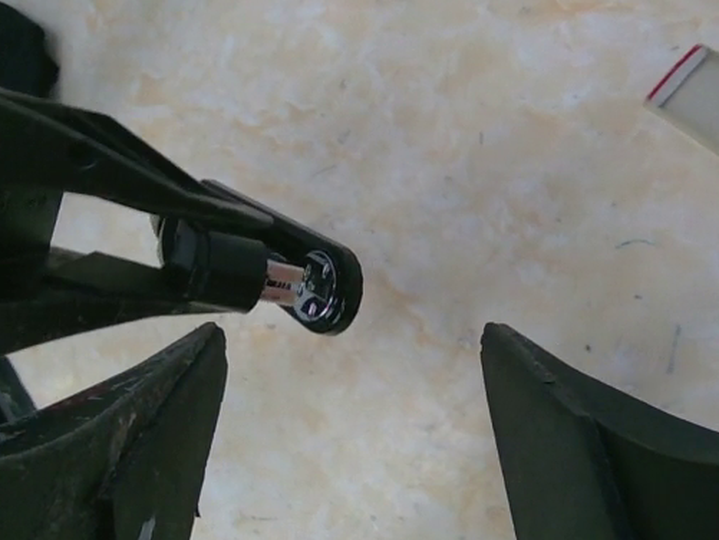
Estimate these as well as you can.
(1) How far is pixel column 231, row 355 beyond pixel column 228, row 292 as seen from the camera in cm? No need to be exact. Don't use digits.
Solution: eighteen centimetres
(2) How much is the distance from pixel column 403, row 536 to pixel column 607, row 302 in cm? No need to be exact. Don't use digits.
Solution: seventeen centimetres
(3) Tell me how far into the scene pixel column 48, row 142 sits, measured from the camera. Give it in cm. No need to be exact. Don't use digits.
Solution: fifteen centimetres
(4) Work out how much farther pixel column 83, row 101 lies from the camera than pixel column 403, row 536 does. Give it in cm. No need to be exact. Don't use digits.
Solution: eighteen centimetres
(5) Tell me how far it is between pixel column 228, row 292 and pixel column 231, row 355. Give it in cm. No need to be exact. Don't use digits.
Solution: nineteen centimetres
